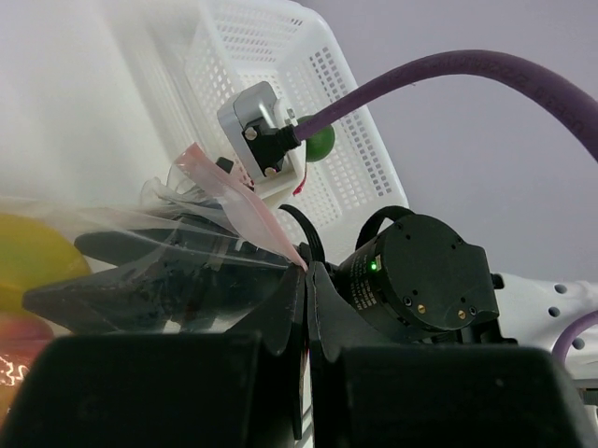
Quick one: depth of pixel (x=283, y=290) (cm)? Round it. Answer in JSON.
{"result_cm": 11}
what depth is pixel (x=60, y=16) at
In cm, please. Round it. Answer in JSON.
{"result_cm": 36}
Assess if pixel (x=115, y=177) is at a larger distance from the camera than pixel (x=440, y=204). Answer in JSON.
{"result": false}
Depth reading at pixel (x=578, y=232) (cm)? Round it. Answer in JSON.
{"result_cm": 59}
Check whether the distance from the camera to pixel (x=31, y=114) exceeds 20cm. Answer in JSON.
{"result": true}
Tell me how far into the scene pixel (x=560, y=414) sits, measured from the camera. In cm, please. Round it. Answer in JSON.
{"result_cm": 3}
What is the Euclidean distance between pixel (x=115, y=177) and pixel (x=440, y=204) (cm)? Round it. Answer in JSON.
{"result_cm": 57}
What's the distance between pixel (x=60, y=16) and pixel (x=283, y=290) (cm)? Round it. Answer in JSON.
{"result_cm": 41}
